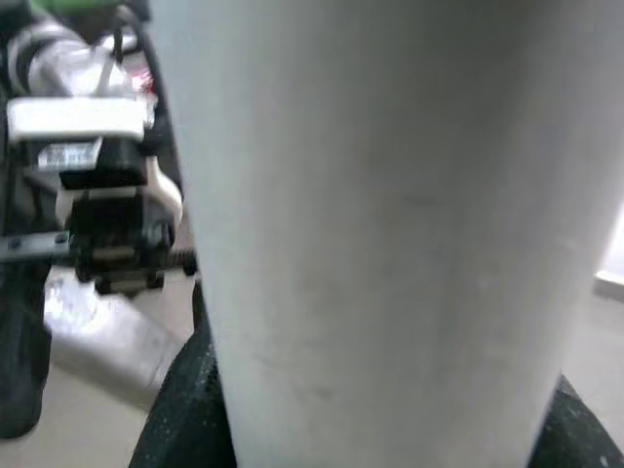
> Do you think the point at (55, 150) or the point at (579, 173) is closer to the camera?
the point at (579, 173)
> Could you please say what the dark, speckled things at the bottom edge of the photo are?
The gripper's fingers
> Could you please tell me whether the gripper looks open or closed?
Open, around a pale grey object
> Which is further into the scene, the spot located at (389, 244) or the point at (135, 235)?
the point at (135, 235)
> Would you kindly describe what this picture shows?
A large, smooth, pale grey object fills the middle of the view between dark gripper fingers, with blurry black, white and metallic equipment on the left and a light-coloured surface behind.
